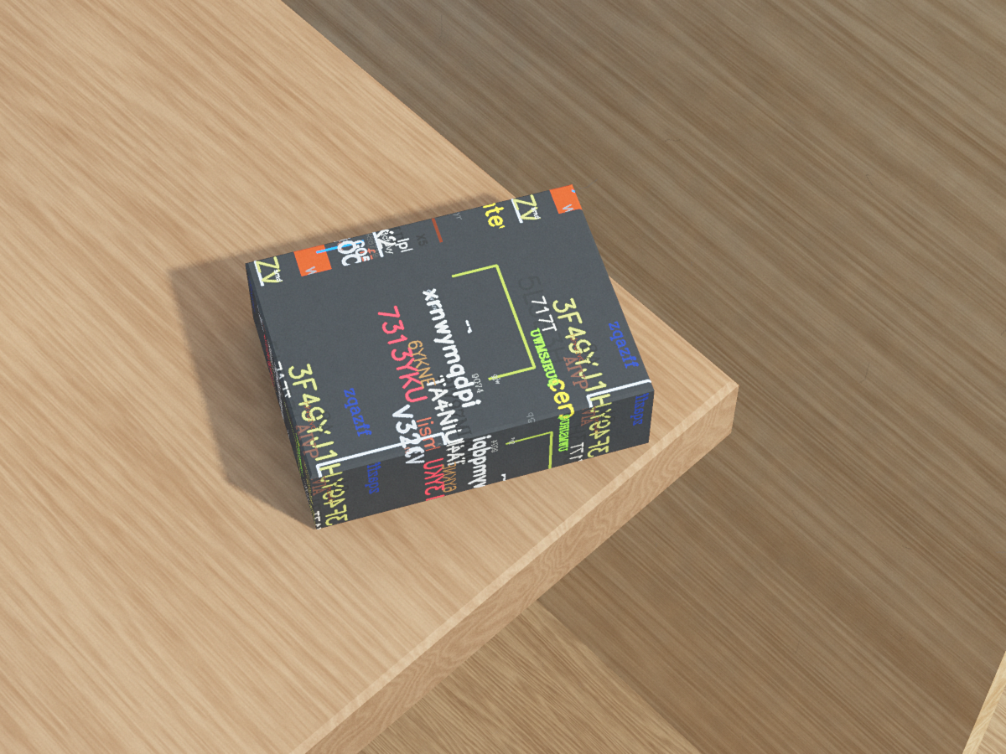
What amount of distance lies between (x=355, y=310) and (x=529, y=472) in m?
0.065

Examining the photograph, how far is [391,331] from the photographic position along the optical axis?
2.099 ft

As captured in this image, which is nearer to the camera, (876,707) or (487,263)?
(487,263)

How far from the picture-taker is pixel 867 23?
3.150 ft

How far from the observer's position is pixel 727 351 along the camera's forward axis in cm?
122.4

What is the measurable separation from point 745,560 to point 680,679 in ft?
0.697

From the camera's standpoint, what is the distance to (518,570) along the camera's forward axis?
2.083 feet

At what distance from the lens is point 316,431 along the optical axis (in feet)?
2.043

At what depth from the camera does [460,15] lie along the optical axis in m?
1.222

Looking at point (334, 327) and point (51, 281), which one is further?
point (51, 281)

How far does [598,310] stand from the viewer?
644 millimetres

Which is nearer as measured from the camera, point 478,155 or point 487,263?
point 487,263

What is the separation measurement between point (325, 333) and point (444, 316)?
0.107 ft

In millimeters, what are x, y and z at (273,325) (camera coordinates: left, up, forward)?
(62, 14, 640)

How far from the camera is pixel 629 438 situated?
648 mm

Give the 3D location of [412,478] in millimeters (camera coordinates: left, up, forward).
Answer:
(24, -27, 631)

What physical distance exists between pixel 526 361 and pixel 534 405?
14 mm
